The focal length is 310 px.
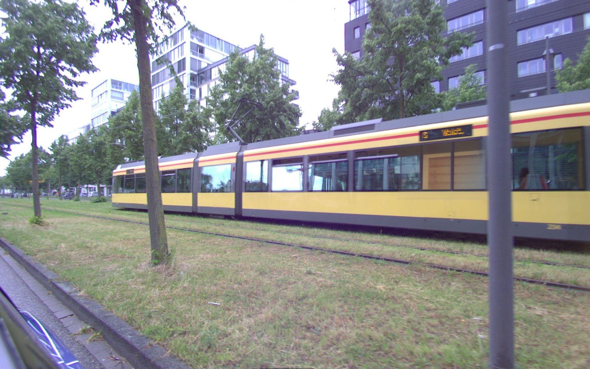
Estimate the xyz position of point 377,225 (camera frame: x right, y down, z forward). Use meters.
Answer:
(2.50, 1.17, 8.81)

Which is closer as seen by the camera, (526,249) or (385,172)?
(526,249)

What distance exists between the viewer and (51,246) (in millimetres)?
7325

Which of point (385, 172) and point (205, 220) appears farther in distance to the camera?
point (205, 220)

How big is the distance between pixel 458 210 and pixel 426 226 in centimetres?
87

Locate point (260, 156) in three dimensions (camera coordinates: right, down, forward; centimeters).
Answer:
(-119, -103, 1228)

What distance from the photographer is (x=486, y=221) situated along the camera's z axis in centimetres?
700

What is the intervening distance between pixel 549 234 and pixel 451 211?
1870mm

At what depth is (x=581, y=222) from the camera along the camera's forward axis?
5.98m

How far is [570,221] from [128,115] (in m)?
34.5

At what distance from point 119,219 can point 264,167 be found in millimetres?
8641

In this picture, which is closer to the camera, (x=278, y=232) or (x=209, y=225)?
(x=278, y=232)

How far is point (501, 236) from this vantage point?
6.99 m

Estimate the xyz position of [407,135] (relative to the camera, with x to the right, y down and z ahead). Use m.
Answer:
(3.19, -1.26, 8.35)

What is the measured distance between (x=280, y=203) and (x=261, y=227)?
111cm

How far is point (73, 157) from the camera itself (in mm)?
45140

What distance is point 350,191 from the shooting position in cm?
948

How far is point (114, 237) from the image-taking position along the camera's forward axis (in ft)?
30.0

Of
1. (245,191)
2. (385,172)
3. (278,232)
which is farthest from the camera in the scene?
(245,191)

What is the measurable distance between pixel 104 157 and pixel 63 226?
98.7 ft

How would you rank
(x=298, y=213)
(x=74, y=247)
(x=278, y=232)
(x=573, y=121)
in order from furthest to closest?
1. (x=298, y=213)
2. (x=278, y=232)
3. (x=74, y=247)
4. (x=573, y=121)

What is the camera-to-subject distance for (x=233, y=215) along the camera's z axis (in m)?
13.1

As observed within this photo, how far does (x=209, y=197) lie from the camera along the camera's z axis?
568 inches
